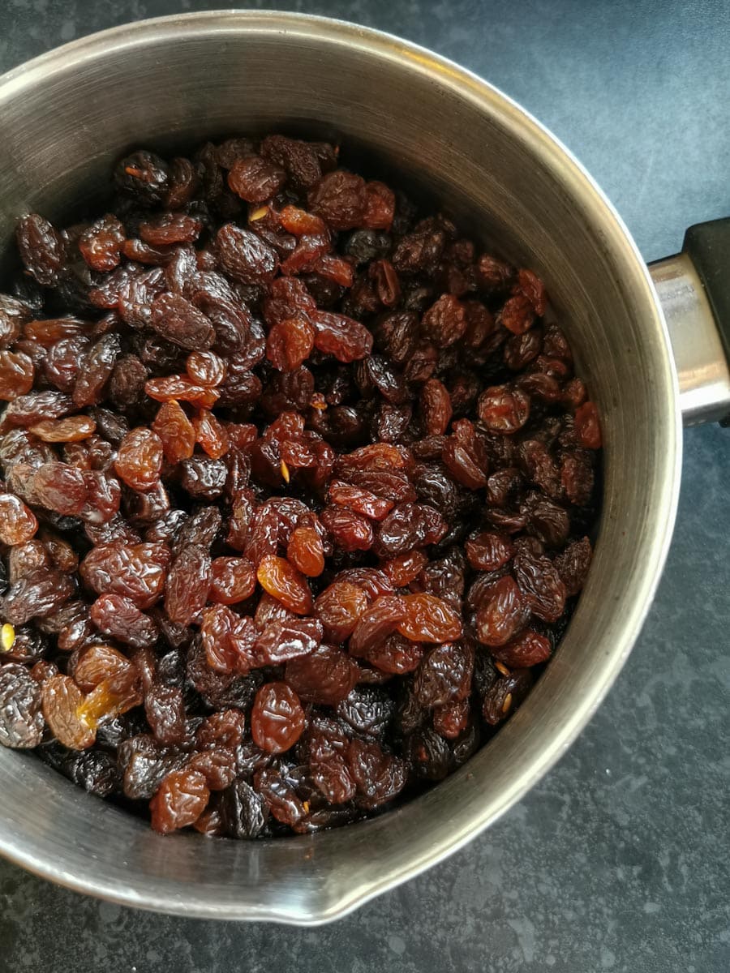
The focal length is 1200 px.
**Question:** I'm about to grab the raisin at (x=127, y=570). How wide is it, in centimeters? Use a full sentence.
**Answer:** The span of the raisin at (x=127, y=570) from edge to edge is 1.1 cm.

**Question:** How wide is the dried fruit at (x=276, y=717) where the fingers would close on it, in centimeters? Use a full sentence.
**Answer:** The estimated width of the dried fruit at (x=276, y=717) is 1.0 cm.

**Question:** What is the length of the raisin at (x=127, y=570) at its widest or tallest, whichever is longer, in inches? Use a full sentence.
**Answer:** The span of the raisin at (x=127, y=570) along its longest direction is 0.7 in.

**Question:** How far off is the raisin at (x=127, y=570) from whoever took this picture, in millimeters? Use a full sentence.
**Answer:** The raisin at (x=127, y=570) appears at a camera distance of 240 mm.

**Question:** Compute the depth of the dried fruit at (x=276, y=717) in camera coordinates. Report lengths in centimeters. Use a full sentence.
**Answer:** Seen from the camera, the dried fruit at (x=276, y=717) lies at a depth of 23.7 cm.

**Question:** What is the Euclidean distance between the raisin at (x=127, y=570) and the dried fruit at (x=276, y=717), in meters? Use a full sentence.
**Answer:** Taking depth into account, the raisin at (x=127, y=570) and the dried fruit at (x=276, y=717) are 0.042 m apart.

